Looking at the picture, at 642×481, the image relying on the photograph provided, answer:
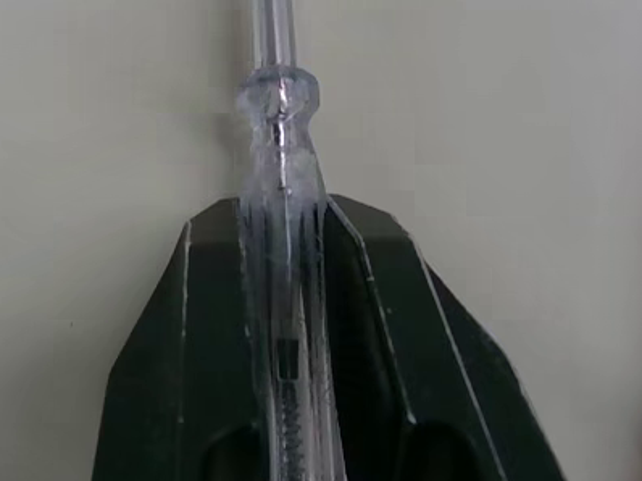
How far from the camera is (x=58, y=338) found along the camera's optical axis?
9.1 centimetres

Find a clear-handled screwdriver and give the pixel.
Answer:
(276,128)

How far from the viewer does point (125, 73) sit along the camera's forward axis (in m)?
0.10

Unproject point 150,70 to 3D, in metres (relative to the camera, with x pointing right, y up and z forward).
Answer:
(-0.028, 0.028, 0.101)

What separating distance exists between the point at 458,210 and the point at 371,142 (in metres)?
0.02

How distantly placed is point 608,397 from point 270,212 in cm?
5.9

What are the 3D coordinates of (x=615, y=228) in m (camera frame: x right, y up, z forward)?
(0.048, 0.002, 0.108)

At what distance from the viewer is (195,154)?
3.92 inches

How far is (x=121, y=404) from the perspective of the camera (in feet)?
0.20

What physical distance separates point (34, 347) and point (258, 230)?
3.7cm

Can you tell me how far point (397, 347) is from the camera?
0.06 meters

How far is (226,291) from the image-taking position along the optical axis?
0.07 m

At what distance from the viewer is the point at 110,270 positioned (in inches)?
3.71

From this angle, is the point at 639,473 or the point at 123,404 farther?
the point at 639,473

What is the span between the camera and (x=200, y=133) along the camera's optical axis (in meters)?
0.10

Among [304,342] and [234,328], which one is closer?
[234,328]

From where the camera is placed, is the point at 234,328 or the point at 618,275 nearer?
the point at 234,328

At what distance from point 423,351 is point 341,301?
0.053 ft
